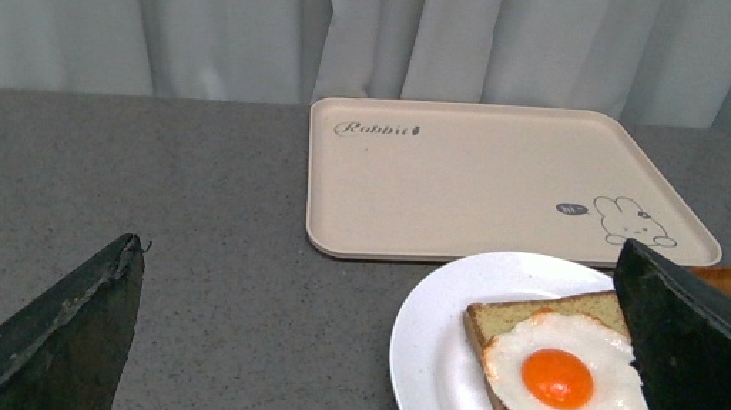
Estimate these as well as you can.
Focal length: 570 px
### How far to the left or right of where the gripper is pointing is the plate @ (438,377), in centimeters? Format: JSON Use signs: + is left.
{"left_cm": -6.8}

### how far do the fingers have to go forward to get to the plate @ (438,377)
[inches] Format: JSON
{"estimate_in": 6.8}

